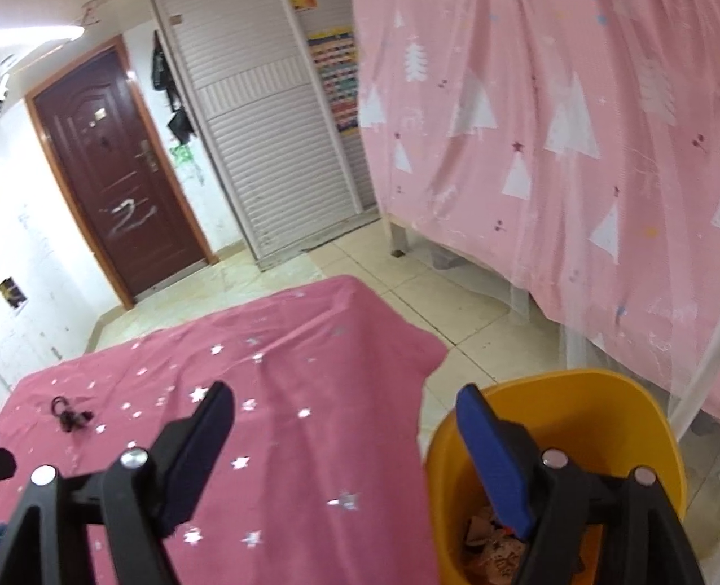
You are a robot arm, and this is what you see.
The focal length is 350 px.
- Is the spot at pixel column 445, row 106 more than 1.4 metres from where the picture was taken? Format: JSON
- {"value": false}
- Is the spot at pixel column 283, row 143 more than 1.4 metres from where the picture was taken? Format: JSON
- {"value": true}
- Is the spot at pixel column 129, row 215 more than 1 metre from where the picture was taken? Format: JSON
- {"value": true}
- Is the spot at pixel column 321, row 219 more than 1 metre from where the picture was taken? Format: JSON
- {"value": true}
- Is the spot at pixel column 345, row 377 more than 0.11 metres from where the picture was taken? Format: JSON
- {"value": true}
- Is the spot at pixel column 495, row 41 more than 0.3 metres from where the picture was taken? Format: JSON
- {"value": true}
